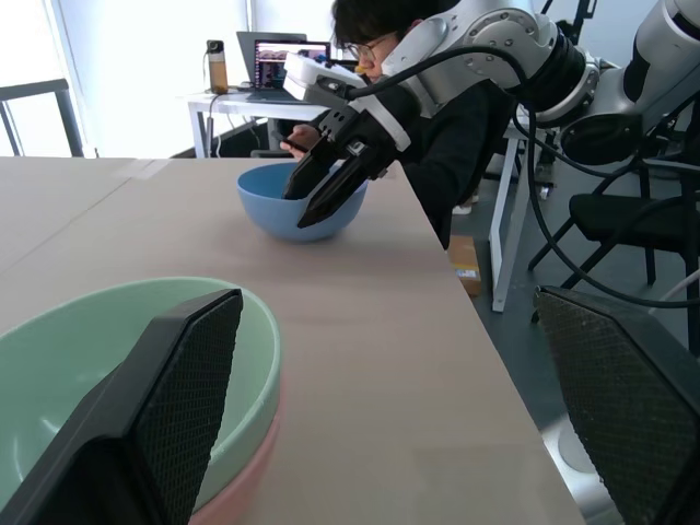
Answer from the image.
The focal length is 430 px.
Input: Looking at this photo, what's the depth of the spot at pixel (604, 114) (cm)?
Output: 35.0 centimeters
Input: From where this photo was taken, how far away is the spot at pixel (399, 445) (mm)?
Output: 235 millimeters
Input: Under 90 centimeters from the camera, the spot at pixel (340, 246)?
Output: yes
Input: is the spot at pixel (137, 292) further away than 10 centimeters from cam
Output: yes
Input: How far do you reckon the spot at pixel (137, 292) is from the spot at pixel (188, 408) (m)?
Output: 0.182 meters
